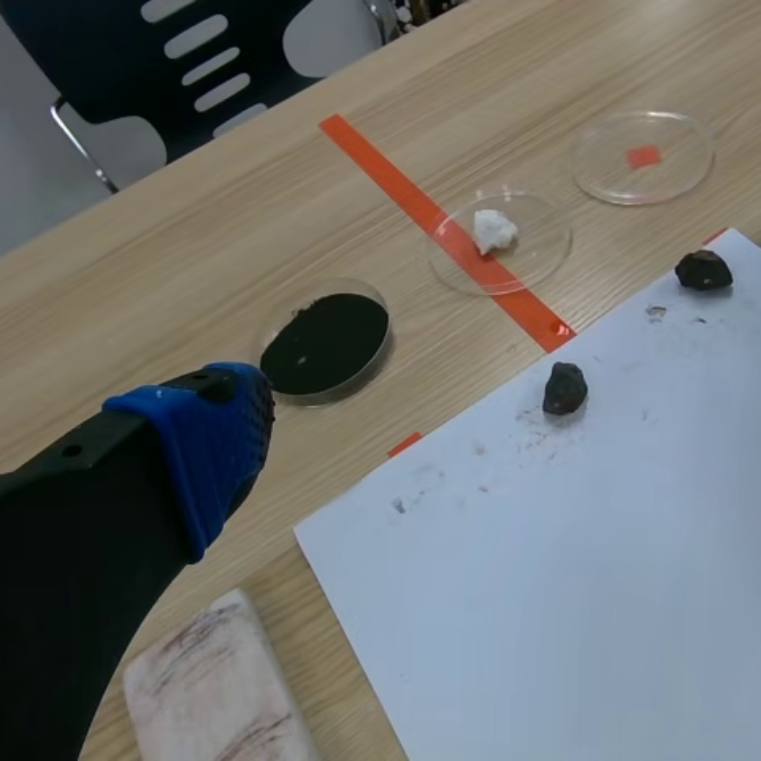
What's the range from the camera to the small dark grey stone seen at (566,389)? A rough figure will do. 31 cm
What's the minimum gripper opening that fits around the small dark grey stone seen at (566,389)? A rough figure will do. 2 cm
